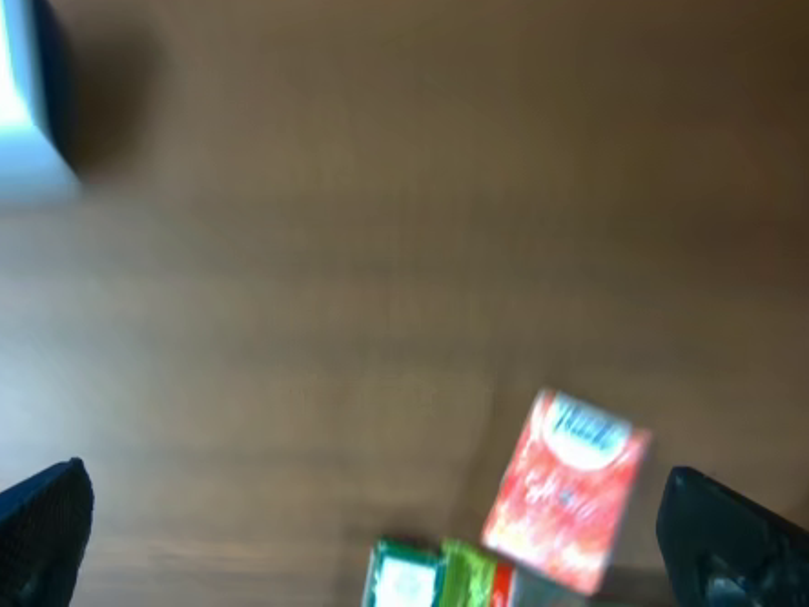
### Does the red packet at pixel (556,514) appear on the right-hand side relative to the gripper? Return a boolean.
True

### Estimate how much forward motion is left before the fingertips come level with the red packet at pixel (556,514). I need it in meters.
0.120 meters.

